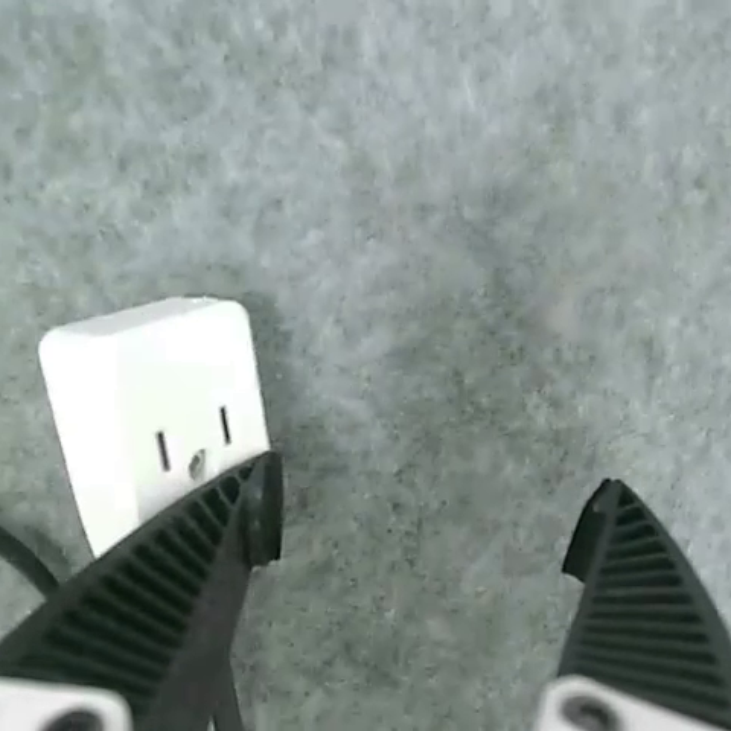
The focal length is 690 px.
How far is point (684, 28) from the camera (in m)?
0.148
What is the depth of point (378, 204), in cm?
13.2
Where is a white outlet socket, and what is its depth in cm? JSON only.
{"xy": [154, 408], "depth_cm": 10.7}
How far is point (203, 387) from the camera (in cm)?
11.3
